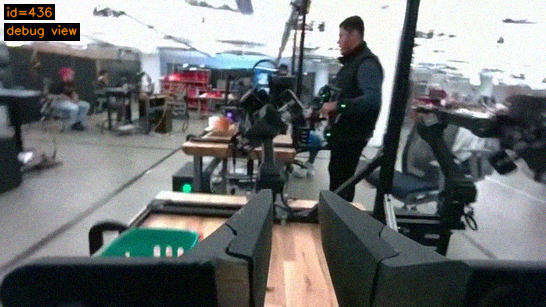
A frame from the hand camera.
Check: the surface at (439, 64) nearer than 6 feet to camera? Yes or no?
No.
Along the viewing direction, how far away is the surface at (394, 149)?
Around 2.7 feet.
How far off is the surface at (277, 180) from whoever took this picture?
Somewhere near 2.8 feet.
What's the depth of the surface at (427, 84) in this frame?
That's 15.0 feet.
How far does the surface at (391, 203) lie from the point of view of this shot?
Approximately 2.8 feet.
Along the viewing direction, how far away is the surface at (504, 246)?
Roughly 7.9 feet from the viewpoint.
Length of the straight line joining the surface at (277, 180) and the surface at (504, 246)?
I get 8.7 feet.
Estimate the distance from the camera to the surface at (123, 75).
Somewhere near 17.8 feet.
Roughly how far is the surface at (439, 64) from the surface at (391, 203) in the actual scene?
That's roughly 15.1 feet.
